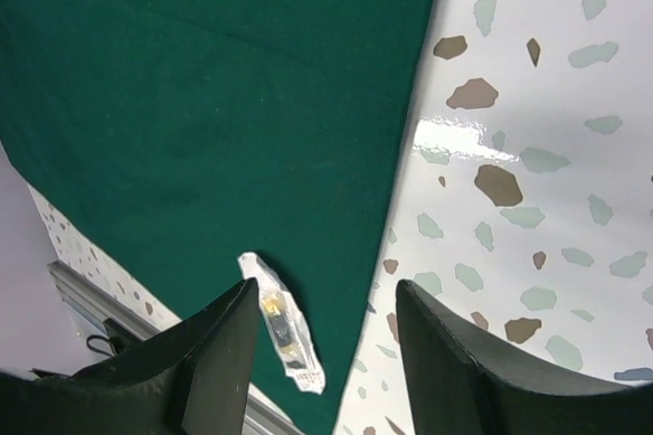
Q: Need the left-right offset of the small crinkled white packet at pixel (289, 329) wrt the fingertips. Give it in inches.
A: Laterally, the small crinkled white packet at pixel (289, 329) lies away from the gripper tips by 1 in left.
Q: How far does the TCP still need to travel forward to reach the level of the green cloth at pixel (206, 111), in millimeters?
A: Measured along the approach axis, the fingertips are short of the green cloth at pixel (206, 111) by 159 mm.
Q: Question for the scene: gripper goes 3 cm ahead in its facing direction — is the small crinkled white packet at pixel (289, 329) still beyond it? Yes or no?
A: yes
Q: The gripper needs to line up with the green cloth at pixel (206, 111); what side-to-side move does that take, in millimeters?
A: The left/right gap between the gripper fingers and the green cloth at pixel (206, 111) measures 79 mm left.
